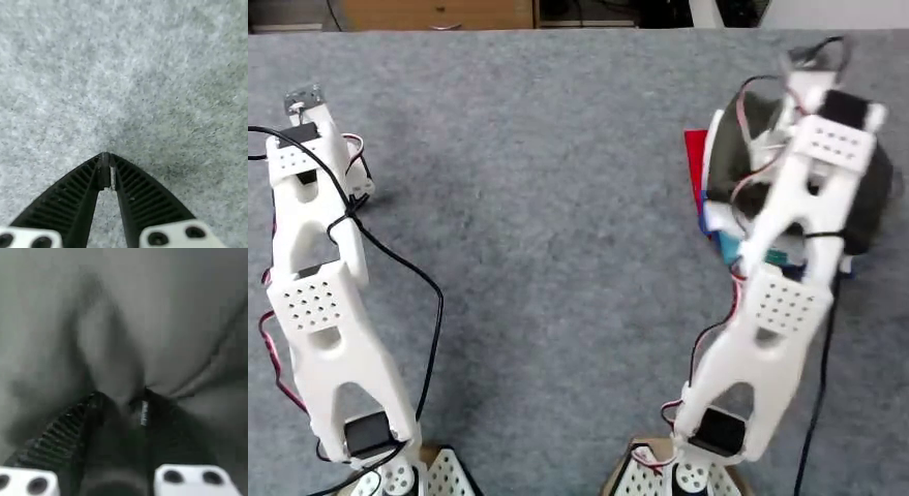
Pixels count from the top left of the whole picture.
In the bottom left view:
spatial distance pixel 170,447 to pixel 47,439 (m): 0.048
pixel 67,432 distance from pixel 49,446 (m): 0.010
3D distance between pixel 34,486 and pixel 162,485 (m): 0.040
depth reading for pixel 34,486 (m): 0.074
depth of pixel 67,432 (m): 0.099
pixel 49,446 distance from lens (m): 0.090
